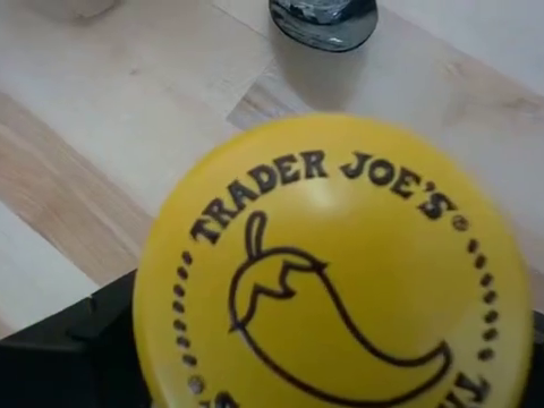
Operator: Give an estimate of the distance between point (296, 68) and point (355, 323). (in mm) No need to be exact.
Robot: 142mm
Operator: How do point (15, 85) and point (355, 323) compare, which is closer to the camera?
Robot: point (355, 323)
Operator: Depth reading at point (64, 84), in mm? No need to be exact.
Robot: 170mm
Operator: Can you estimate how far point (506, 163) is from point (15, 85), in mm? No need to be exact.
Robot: 226mm
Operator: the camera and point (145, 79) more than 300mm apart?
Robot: nope
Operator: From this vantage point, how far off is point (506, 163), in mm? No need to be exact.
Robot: 158mm
